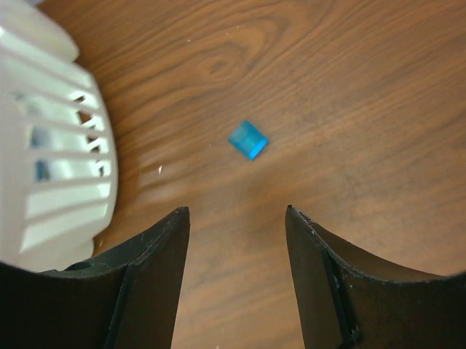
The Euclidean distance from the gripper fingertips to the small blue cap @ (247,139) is 13 cm.
